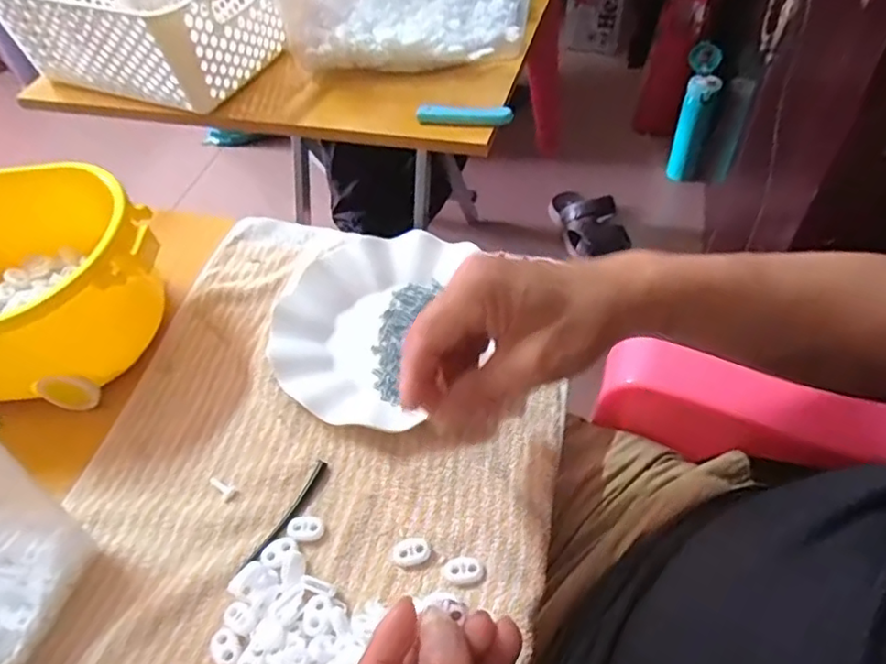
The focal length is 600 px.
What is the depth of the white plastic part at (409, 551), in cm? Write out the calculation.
Edges: (391, 553), (431, 553)
True size ≈ 2.4 cm
Apparent size = 431 - 391 = 40 px
Distance = focal length × true size / apparent size = 600 × 2.4 / 40 = 36.0 cm
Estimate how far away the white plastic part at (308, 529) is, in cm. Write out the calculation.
Edges: (286, 529), (325, 529)
True size ≈ 2.5 cm
Apparent size = 325 - 286 = 39 px
Distance = focal length × true size / apparent size = 600 × 2.5 / 39 = 38.5 cm
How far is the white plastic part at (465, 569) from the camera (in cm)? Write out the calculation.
Edges: (440, 571), (485, 571)
True size ≈ 2.6 cm
Apparent size = 485 - 440 = 45 px
Distance = focal length × true size / apparent size = 600 × 2.6 / 45 = 34.7 cm
